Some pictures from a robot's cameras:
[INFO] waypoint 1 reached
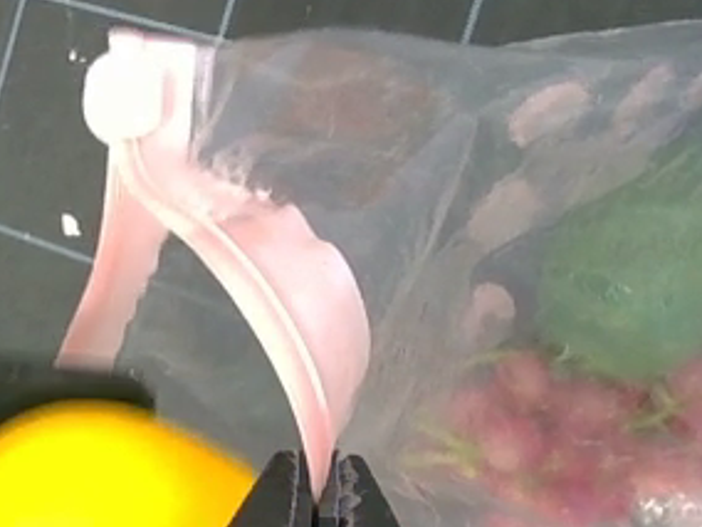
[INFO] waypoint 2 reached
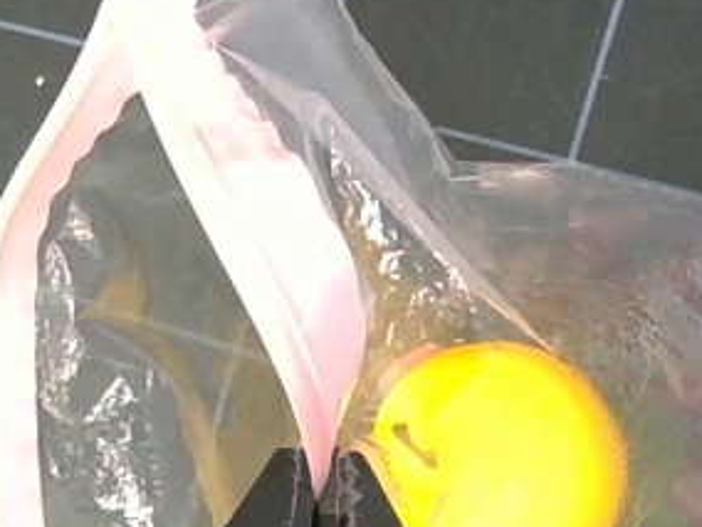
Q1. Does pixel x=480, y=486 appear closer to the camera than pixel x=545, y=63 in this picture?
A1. Yes

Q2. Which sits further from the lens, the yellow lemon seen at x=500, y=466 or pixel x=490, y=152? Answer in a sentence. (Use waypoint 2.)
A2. Of pixel x=490, y=152 and the yellow lemon seen at x=500, y=466, the one sitting further away is pixel x=490, y=152.

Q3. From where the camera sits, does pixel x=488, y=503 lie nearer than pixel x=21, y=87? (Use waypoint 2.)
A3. Yes

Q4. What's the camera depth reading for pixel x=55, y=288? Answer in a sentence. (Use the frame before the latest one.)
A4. Pixel x=55, y=288 appears at a camera distance of 44.2 cm.

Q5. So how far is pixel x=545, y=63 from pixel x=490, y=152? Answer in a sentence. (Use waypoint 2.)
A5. The distance separating pixel x=545, y=63 and pixel x=490, y=152 is roughly 4.1 cm.

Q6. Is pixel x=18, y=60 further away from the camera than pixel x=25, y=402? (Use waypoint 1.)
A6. Yes

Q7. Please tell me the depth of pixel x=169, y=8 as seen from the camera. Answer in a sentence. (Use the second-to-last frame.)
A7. The distance from the camera to pixel x=169, y=8 is 43.3 cm.

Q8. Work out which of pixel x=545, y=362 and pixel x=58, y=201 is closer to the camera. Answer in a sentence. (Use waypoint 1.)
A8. Weighing pixel x=545, y=362 against pixel x=58, y=201 for camera distance, the nearer is pixel x=545, y=362.

